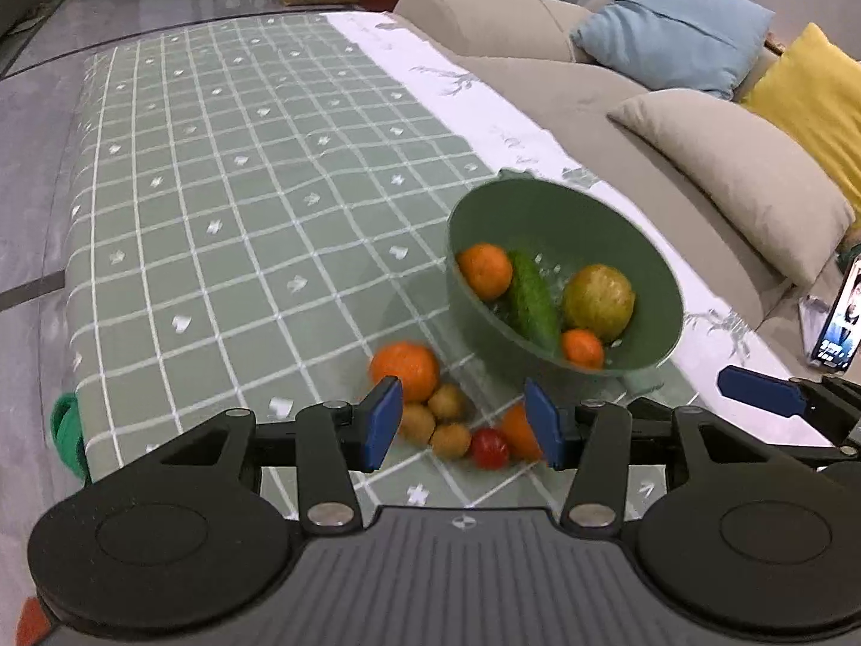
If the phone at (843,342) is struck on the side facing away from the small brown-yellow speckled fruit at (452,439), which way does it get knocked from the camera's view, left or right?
Left.
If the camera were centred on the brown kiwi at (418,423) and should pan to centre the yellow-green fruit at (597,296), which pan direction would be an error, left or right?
Left.
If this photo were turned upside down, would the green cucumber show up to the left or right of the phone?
Right.
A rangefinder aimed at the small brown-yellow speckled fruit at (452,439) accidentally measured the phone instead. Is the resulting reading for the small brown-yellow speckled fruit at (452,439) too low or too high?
Too high.
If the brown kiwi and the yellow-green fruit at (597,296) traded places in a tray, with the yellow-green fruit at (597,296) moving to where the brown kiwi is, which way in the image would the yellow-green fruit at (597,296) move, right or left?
Left.
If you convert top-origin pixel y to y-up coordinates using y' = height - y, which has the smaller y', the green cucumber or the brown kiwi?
The brown kiwi.
